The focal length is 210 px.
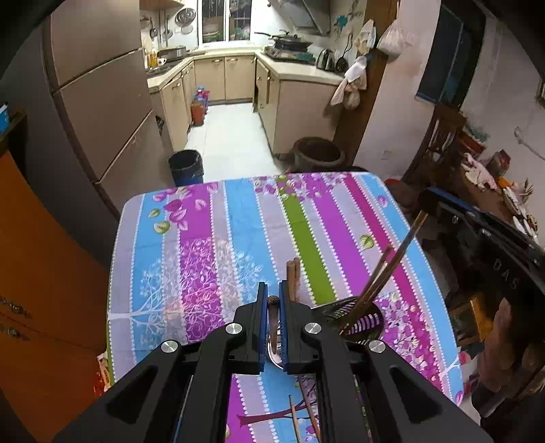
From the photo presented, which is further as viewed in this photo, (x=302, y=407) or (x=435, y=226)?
(x=435, y=226)

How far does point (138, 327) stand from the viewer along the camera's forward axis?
319 mm

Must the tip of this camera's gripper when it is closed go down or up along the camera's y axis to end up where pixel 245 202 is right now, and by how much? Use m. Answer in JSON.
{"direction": "up", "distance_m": 0.107}

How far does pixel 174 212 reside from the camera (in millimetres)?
474

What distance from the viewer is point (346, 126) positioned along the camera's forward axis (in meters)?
1.402

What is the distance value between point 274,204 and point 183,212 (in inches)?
8.83

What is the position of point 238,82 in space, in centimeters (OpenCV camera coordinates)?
(-44.2, -199.2, 225.2)

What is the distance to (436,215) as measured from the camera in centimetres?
11.8

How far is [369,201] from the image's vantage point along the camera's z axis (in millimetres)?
545

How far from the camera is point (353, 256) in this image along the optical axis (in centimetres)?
44.4

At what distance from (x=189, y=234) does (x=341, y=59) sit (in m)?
1.714

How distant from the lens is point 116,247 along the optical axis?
0.407 metres

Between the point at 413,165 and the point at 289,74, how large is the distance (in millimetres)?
1342

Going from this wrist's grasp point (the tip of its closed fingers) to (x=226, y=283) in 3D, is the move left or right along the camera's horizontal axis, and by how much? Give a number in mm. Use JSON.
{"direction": "left", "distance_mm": 88}

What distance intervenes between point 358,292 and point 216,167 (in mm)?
1606

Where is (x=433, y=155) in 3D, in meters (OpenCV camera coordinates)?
(1.465, -0.697, 1.380)

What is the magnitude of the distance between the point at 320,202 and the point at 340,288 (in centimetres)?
22.9

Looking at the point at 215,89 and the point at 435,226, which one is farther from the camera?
the point at 215,89

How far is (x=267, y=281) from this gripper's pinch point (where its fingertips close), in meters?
0.276

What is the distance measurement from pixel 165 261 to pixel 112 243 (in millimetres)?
595

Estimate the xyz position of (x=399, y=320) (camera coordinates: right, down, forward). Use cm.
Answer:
(27.5, 19.0, 36.3)

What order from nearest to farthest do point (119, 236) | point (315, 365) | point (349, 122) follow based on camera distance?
1. point (315, 365)
2. point (119, 236)
3. point (349, 122)

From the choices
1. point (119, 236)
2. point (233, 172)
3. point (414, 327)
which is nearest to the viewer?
point (414, 327)

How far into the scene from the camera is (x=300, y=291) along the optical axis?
1.291 ft

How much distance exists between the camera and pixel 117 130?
0.545 metres

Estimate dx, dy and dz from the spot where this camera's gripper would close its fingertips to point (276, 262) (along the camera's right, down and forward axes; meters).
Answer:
(0.009, 0.027, 0.293)
